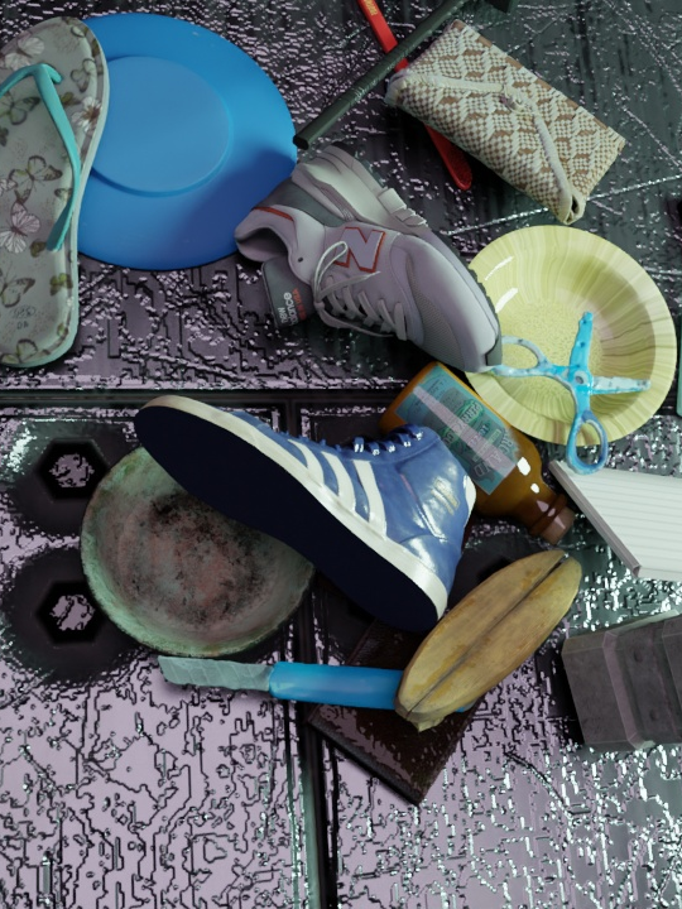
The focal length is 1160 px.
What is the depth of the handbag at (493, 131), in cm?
95.0
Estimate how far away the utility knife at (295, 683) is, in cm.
77.3
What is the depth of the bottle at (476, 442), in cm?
85.5
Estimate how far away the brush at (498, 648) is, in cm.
80.4
